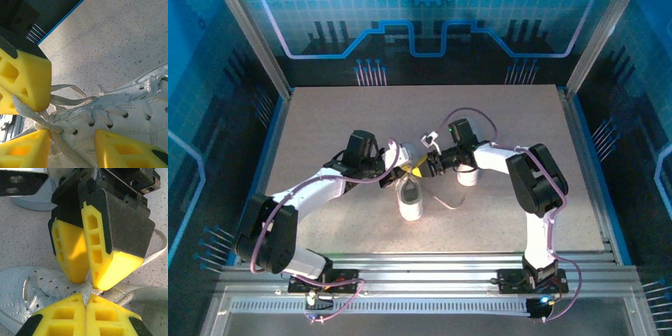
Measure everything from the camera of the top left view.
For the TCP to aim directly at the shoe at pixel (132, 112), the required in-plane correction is 0.042 metres to the right and 0.014 metres up.
